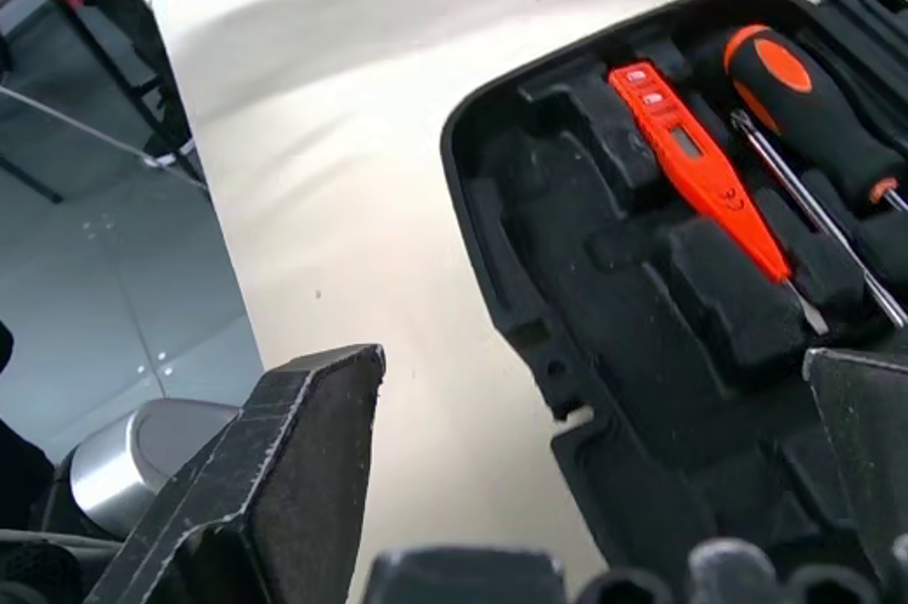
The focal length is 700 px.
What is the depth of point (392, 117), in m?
0.291
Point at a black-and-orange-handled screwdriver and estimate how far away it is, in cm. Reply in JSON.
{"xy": [821, 116], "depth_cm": 21.9}
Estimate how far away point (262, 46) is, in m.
0.341
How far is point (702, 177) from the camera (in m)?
0.217
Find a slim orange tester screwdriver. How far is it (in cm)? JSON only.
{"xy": [708, 177], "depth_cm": 21.6}
